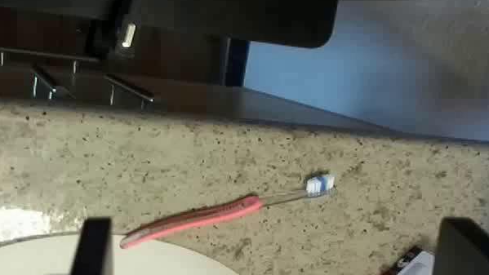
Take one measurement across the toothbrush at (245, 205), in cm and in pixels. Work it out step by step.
Physical size: about 19.7 cm
Edges: (121, 240), (334, 181)
Apparent size = sqrt((334 - 121)^2 + (240 - 181)^2) = 221 px
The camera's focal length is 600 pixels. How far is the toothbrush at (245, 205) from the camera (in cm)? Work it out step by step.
Distance = focal length * physical size / apparent size = 600 * 19.7 / 221 = 53.5 cm
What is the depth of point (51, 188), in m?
0.456
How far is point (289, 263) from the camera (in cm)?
54.7
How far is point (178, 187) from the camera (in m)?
0.491
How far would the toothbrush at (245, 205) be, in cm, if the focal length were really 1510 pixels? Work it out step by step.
Distance = focal length * physical size / apparent size = 1510 * 19.7 / 221 = 134.6 cm
